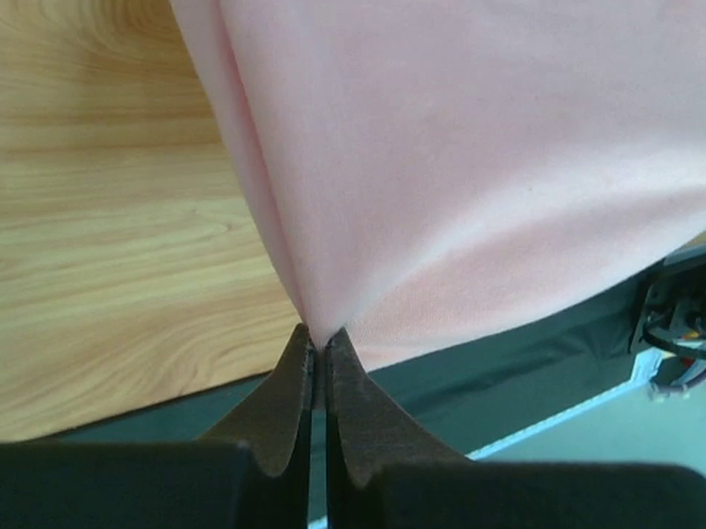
Looking at this photo, is the surface at <354, 186> or the cloth at pixel <474, 128> farther from where the picture was taken? Answer in JSON. Answer: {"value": "cloth at pixel <474, 128>"}
Which is farther from the spot the photo was taken from, the surface at <450, 3> or the surface at <316, 154>? Answer in JSON. Answer: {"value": "surface at <450, 3>"}
What's the depth of the surface at <206, 218> in this frame? Measure in cm. Answer in JSON. Answer: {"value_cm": 23.2}
In this picture, how far from the camera is the surface at <290, 450>? Measure in cm. Answer in JSON. Answer: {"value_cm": 7.1}
From where this photo was taken, how far away is the surface at <187, 234>? Measure in cm. Answer in JSON. Answer: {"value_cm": 23.0}
Is the surface at <32, 47> less than 8 centimetres from the camera? Answer in JSON. Answer: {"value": false}
